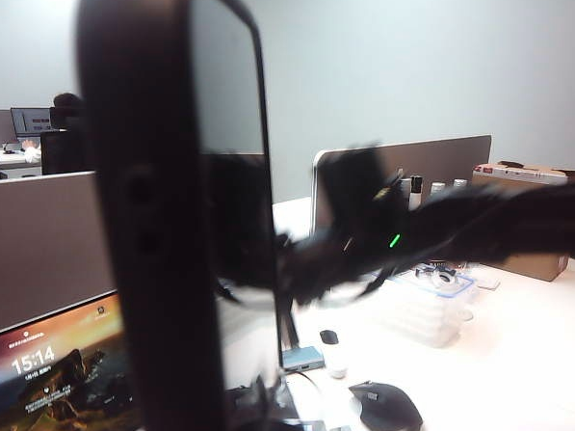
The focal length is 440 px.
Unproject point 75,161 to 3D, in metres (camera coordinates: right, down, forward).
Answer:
(-1.530, -0.390, 3.206)

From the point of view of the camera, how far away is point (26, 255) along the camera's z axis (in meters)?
0.633

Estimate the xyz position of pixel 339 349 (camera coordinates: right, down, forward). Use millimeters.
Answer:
(95, 245, 797)

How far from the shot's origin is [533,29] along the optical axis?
1.923 m

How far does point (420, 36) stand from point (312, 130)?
2.963 ft

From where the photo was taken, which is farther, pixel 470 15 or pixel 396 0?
pixel 396 0

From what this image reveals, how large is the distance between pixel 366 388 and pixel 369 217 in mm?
401

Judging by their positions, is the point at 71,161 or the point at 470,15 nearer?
the point at 470,15

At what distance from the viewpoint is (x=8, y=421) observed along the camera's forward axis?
0.500 meters

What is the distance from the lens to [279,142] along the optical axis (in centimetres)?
314.7

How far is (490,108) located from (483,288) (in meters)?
1.296

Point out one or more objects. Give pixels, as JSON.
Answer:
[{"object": "phone", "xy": [162, 227]}]

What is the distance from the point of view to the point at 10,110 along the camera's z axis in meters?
3.536

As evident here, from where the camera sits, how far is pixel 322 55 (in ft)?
9.133

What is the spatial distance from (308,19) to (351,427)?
2.691 meters

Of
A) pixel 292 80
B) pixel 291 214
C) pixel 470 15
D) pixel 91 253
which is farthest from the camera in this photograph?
pixel 292 80

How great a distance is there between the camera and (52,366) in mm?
548

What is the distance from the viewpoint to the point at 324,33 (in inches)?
108.21
